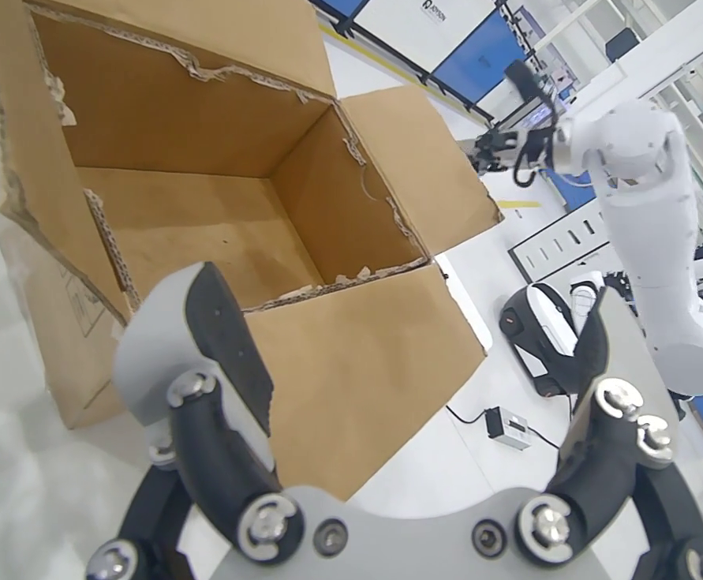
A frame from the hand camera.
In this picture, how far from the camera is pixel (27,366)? About 29.4 cm
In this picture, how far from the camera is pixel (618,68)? About 480.4 cm
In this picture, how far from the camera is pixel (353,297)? About 30.3 cm
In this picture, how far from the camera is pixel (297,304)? About 26.1 cm
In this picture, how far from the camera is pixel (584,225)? About 266.5 cm
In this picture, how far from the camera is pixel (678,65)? About 431.7 cm
